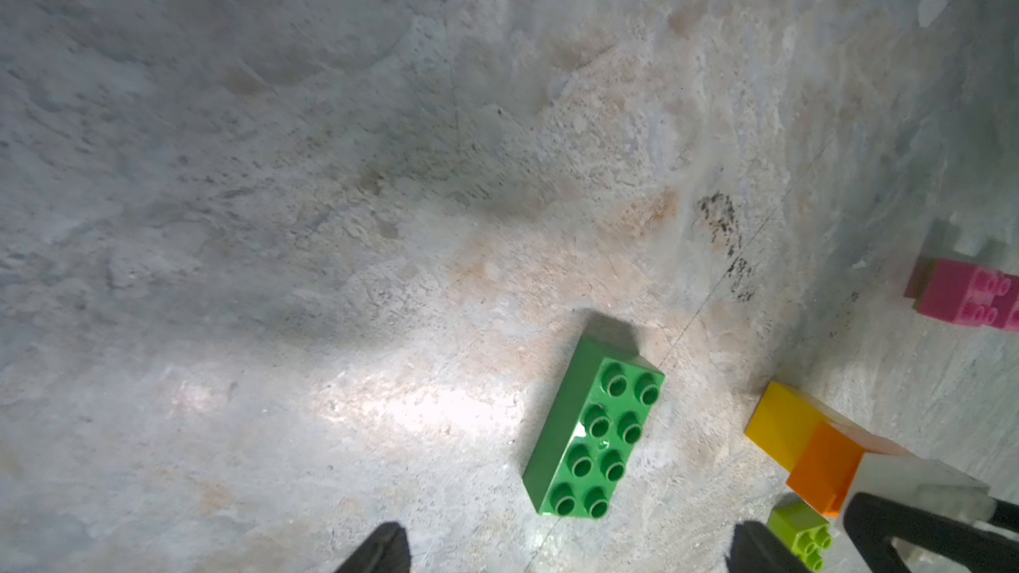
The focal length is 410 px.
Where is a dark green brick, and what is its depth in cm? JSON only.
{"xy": [611, 389], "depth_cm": 15.6}
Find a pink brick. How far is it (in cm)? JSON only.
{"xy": [962, 289], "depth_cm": 22.7}
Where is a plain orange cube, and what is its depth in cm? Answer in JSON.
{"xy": [827, 465], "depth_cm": 17.9}
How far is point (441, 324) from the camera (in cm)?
14.0
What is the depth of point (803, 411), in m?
0.200
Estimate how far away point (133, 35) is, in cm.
9.2
